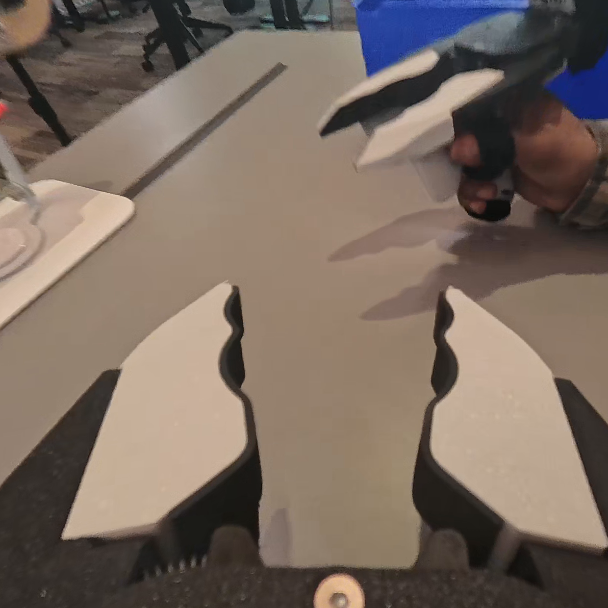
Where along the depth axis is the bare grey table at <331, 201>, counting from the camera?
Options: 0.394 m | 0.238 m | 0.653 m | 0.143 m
0.394 m
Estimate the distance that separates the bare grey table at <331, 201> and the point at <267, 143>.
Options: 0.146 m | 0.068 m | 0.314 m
0.146 m
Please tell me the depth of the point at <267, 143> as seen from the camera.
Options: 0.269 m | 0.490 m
0.490 m
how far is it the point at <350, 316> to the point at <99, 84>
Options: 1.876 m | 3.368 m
3.368 m
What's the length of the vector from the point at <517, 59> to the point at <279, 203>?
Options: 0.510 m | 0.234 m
0.234 m
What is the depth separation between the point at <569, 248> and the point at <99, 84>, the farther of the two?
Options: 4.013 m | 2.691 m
2.691 m
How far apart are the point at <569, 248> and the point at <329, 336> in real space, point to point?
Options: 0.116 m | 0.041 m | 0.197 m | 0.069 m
0.197 m
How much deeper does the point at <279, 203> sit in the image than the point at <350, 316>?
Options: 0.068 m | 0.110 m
0.110 m
